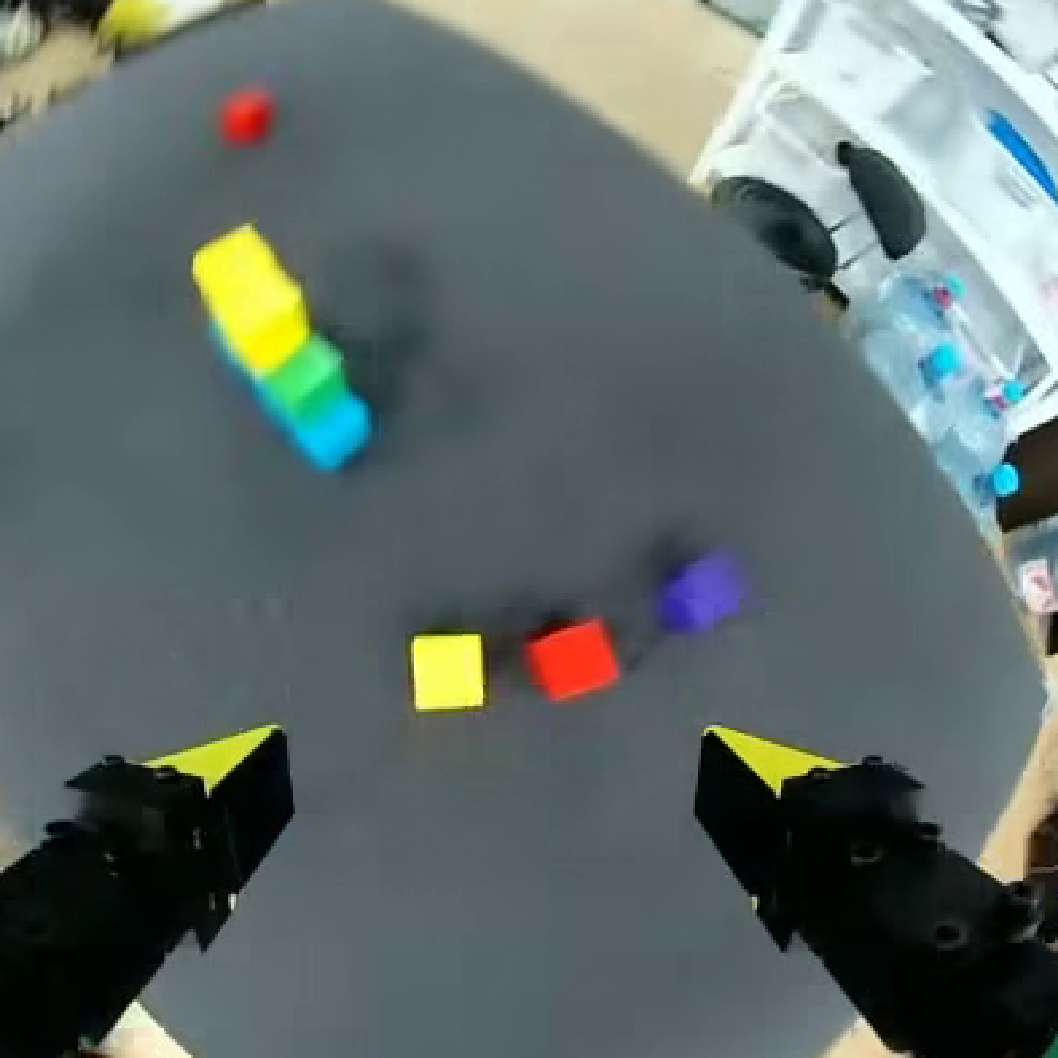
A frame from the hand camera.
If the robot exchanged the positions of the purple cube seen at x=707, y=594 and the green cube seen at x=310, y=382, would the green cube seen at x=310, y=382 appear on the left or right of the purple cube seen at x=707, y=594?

Right

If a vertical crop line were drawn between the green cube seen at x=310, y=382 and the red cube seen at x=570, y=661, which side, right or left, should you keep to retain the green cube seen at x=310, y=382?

Left

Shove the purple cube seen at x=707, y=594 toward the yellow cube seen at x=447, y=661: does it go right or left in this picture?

Left

